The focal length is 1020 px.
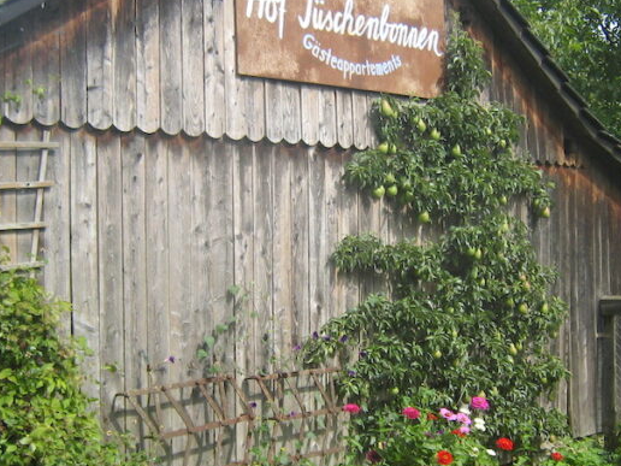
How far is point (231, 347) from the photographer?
6.96m

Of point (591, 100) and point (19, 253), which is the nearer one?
point (19, 253)

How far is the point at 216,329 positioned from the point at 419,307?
188 cm

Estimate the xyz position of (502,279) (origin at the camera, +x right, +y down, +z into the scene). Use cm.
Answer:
(164, 40, 866)

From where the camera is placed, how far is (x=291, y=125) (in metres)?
7.44

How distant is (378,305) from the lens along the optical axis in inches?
310

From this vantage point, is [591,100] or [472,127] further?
[591,100]

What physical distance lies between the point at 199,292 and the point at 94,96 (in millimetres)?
1447

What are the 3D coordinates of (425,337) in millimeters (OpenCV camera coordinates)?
(910, 828, 8048)

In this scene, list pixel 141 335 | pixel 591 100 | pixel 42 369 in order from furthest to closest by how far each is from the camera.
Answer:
pixel 591 100, pixel 141 335, pixel 42 369

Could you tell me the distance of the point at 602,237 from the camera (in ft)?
33.0

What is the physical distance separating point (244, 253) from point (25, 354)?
1975 millimetres

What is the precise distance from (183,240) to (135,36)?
1348 millimetres

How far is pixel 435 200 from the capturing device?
8.30 m

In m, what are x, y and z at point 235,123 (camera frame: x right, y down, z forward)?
(-0.52, -0.76, 7.05)

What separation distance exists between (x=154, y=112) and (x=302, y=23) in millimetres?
1534

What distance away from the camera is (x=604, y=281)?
10.1 metres

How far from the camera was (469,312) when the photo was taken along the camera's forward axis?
8387 millimetres

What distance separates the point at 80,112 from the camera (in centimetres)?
623

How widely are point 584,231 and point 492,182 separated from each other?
5.52 feet

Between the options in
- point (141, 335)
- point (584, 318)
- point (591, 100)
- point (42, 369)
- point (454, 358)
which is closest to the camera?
point (42, 369)

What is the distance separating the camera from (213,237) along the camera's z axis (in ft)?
22.7

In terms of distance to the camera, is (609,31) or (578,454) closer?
(578,454)
